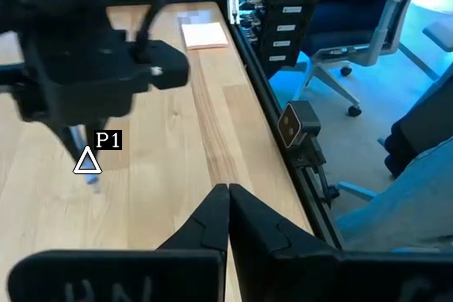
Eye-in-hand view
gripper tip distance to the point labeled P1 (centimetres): 17.6
